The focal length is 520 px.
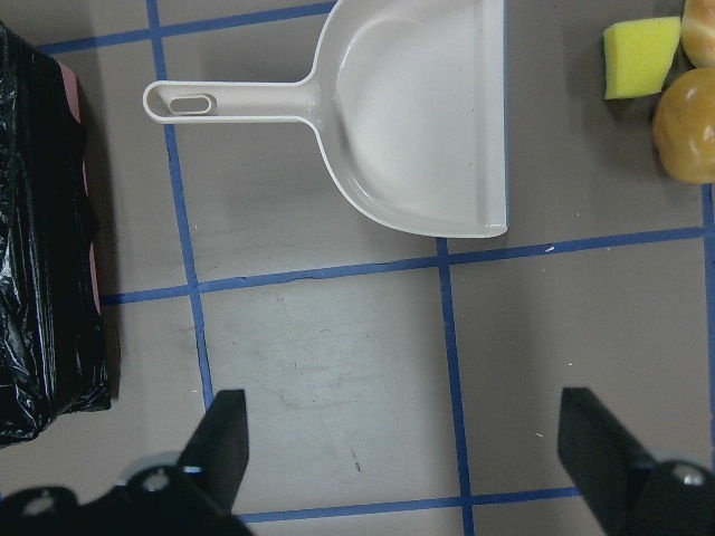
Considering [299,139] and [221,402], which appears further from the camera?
[299,139]

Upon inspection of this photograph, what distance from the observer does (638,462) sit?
0.108 metres

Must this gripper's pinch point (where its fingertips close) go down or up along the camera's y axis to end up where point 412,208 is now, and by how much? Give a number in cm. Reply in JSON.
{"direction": "up", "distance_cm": 9.3}

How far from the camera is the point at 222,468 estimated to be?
119 mm

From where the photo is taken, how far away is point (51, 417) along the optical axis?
420mm

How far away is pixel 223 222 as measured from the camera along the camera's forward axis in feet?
1.615

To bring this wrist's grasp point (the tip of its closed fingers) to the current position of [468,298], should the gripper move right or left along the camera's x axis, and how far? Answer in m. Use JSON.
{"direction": "right", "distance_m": 0.084}

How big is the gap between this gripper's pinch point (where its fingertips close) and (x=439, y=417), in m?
0.364

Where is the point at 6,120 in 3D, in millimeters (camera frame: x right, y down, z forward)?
(-266, -109, 383)

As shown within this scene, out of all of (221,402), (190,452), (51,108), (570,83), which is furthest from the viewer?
(570,83)

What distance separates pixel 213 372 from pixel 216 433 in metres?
0.415

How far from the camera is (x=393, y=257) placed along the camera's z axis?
48.8 centimetres

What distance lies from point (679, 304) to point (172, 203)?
0.481 metres

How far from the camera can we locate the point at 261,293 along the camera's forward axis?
498 millimetres

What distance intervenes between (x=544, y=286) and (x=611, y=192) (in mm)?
103

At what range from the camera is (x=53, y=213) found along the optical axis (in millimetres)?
425

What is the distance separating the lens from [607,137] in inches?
18.44

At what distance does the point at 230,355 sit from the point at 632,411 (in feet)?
1.270

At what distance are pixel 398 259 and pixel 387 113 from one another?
13.3 cm

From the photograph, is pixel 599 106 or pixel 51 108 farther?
pixel 599 106

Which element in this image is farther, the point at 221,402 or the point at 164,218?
the point at 164,218

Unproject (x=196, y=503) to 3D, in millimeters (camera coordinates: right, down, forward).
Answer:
(-28, 39, 86)

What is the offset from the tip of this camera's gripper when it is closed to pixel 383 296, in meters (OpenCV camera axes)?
(0.005, -0.011, 0.333)

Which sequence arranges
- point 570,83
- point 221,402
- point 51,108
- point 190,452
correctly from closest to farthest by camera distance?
point 190,452, point 221,402, point 51,108, point 570,83

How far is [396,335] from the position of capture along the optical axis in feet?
1.627

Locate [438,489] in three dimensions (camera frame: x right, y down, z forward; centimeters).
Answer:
(7.0, 21.8, 51.0)

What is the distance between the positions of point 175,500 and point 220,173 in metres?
0.431
